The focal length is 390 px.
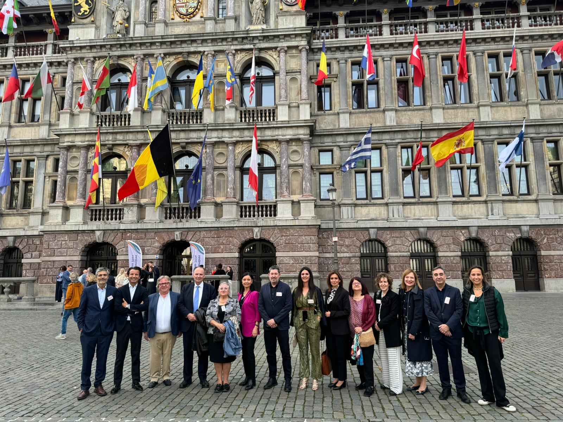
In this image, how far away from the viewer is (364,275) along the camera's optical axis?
21641 millimetres

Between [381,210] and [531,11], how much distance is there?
15764 mm

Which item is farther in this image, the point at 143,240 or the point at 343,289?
the point at 143,240

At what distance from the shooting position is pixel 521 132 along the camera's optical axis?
19.6m

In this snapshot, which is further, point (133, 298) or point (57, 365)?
point (57, 365)

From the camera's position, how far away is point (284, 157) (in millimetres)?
21453

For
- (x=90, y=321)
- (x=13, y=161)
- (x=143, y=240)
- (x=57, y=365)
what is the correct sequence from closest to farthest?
(x=90, y=321)
(x=57, y=365)
(x=143, y=240)
(x=13, y=161)

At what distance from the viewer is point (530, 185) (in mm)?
22000

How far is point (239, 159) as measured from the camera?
22.0m

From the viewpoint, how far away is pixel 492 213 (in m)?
21.5

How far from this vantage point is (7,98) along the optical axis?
2108cm

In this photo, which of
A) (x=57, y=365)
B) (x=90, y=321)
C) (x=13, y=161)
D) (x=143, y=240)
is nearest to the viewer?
(x=90, y=321)

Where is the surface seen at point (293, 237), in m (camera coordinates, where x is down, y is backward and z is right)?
(1.40, -20.50, 0.64)

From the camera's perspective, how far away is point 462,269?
2152cm

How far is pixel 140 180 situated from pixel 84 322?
39.3ft

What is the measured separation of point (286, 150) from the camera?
21.6 m

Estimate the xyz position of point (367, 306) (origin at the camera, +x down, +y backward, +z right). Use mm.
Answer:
(1623, -6602, 1451)

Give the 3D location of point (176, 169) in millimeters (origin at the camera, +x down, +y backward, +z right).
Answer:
(-2441, -22828, -6149)

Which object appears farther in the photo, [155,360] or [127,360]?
[127,360]

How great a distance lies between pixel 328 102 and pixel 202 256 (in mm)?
12144

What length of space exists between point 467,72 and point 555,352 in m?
17.9

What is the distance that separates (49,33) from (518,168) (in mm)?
31004

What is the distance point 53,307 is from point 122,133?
32.6 feet
